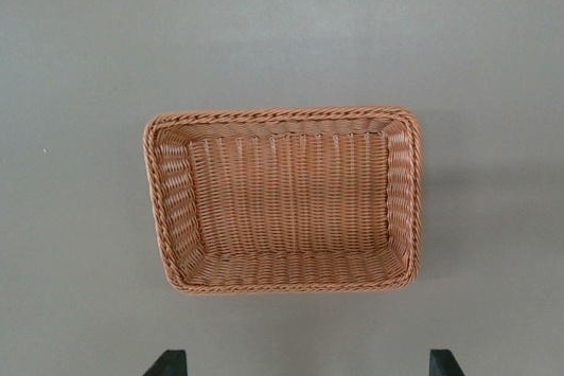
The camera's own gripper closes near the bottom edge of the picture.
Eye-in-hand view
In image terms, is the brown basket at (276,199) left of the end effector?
yes
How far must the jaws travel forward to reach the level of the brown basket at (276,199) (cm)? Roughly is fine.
around 42 cm
